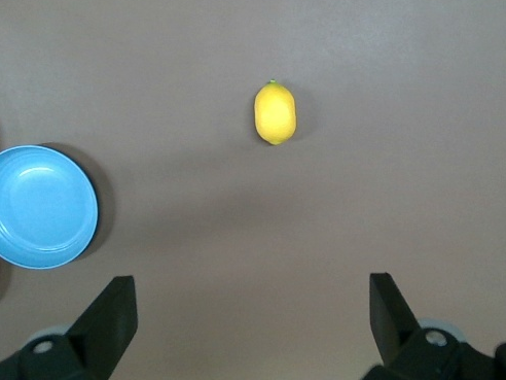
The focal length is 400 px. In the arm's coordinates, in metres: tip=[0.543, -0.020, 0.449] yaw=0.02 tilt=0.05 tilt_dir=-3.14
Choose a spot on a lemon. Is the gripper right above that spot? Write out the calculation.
Lemon: at (274, 101)
Spot straight below the gripper: (284, 142)
Error right in the image ≈ -0.013 m
Error up in the image ≈ 0.060 m
Image right, in the arm's axes = (cos(yaw), sin(yaw)) = (cos(0.02), sin(0.02)) = (1.000, 0.020)
Image up, in the arm's axes = (-sin(yaw), cos(yaw)) = (-0.020, 1.000)
Move = error right × image right + error up × image up = -0.013 × (1.000, 0.020) + 0.060 × (-0.020, 1.000) = (-0.014, 0.060) m
Target = tip + move = (0.543, -0.020) + (-0.014, 0.060) = (0.529, 0.040) m
Length of the move = √((-0.014)² + 0.060²) = 0.062 m
Lined up (within 0.02 m)? 0.062 ≥ 0.02, so no
